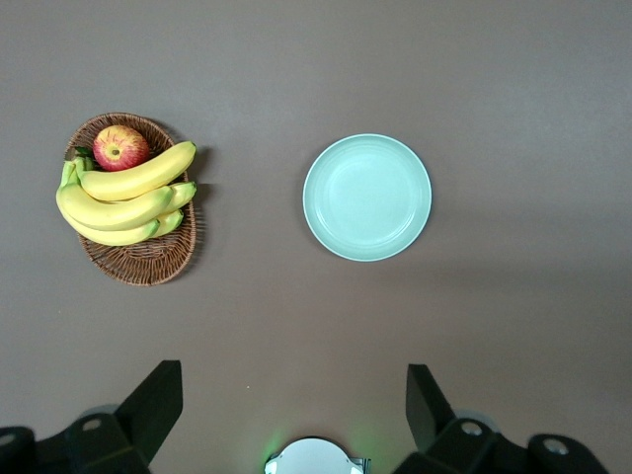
Input: How distant is the point at (x=197, y=251) from the point at (x=315, y=298)? Give it in mm. Roughly is fine.
Output: 219 mm.
Input: Distance from camera to the point at (x=353, y=84): does it exceed 800 mm? Answer yes or no.
Output: No.
Input: Depth estimate for the point at (x=197, y=251), please. Give it in mm. Roughly is fine.
Output: 659 mm.
Input: How far away does the point at (x=211, y=223) sit from the point where this was shot? Give it in mm. Roughly is fine.
Output: 647 mm.
Input: The point at (x=282, y=449) is how far from the point at (x=569, y=263)? Give it in mm. Roughly is fine.
Output: 616 mm.
Input: what is distance between the point at (x=353, y=84) and the point at (x=211, y=223)
Give it in mm. Roughly is fine.
Output: 320 mm.
Input: What's the camera's distance to the point at (x=569, y=263)? Give it in mm. Roughly is fine.
Output: 623 mm.
Input: In terms of distance to the camera, which is greater: the point at (x=499, y=127) or the point at (x=282, y=449)?
Output: The point at (x=282, y=449).
